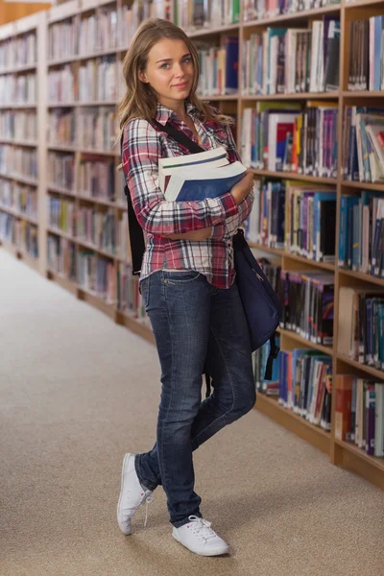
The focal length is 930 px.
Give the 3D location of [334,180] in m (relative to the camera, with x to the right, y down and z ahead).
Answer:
(0.55, -0.42, 3.59)

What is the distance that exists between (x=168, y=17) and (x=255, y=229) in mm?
1748

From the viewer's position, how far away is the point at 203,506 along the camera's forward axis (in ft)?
10.5

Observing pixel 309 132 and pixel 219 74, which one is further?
pixel 219 74

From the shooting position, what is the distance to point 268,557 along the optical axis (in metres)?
2.80

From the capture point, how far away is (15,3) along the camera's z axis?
33.9 feet

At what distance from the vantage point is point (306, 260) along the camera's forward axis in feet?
12.6

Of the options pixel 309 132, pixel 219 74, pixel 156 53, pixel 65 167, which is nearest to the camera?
pixel 156 53

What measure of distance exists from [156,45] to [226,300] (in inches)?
29.0

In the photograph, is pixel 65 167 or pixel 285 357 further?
pixel 65 167

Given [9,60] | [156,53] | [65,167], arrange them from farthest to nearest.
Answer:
[9,60], [65,167], [156,53]

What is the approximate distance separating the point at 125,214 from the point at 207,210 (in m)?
3.93

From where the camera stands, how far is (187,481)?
271 cm

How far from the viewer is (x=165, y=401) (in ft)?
8.78

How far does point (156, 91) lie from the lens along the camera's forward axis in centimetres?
258

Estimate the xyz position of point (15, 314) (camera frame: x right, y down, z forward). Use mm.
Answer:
(-1260, 189, 6637)

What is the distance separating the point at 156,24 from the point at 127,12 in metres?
3.65

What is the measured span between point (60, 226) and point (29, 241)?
113 cm

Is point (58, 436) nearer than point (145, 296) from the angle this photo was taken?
No

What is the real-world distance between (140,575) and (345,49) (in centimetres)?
204

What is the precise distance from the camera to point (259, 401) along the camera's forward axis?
173 inches

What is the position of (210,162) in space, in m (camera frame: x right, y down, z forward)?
(0.05, -0.33, 2.46)

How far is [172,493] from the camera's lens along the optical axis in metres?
2.73
